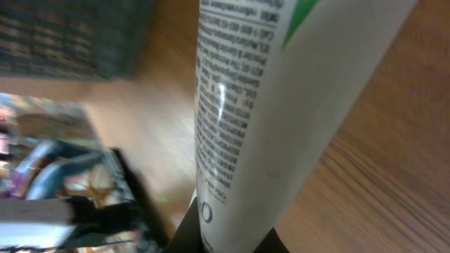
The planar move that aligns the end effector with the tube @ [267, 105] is 1.2 cm to the right and 5.2 cm up.
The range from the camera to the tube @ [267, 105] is 5.8 cm.
